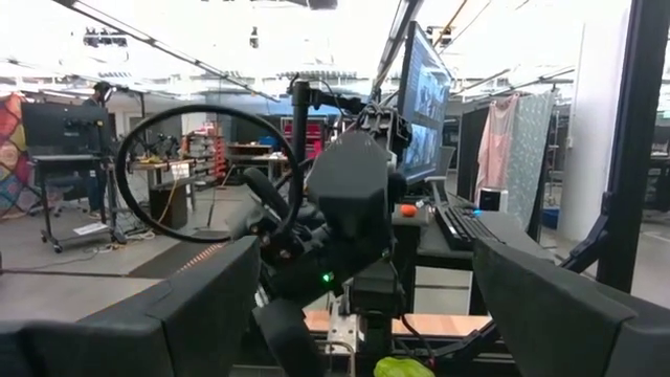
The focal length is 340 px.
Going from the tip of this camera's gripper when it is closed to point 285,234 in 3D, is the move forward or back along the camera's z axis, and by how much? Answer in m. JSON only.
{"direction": "forward", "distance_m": 0.157}

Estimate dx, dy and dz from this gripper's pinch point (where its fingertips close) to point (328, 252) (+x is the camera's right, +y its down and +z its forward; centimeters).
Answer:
(-1.9, 3.4, 18.6)

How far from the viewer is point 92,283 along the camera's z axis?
2690mm

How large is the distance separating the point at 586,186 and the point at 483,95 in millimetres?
1913

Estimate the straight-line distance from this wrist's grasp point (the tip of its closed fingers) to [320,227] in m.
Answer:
0.207

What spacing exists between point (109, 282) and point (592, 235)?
321.2 centimetres

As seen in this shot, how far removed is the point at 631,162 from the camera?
18.45 inches

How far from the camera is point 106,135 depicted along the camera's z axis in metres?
3.480

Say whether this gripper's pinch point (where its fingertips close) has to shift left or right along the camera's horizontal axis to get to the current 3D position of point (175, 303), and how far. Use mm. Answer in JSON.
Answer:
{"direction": "left", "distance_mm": 41}

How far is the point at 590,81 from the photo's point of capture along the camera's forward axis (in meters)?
3.514

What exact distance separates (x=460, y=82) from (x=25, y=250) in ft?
17.907

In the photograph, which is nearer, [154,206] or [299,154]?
[299,154]

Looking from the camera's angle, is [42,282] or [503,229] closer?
[503,229]

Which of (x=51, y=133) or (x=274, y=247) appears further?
(x=51, y=133)

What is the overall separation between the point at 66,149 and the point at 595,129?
17.606 ft

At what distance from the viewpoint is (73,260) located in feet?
10.140

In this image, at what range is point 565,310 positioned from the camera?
2.72 inches

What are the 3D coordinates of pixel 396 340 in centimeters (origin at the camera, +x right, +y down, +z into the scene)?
(10.0, 25.7, 58.2)

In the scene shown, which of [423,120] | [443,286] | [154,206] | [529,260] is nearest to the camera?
[529,260]

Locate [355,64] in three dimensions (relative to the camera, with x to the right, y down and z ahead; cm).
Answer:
(25.1, -184.0, 489.6)

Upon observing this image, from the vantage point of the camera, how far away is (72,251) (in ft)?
10.773

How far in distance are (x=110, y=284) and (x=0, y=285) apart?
0.803 meters

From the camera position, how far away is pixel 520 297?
0.083m

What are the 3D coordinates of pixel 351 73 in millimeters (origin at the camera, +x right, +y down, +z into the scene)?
(192, -1720, 4947)

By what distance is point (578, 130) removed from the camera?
3635 mm

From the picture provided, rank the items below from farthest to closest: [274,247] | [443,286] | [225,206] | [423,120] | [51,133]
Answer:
[225,206]
[51,133]
[443,286]
[423,120]
[274,247]

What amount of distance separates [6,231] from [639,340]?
17.650ft
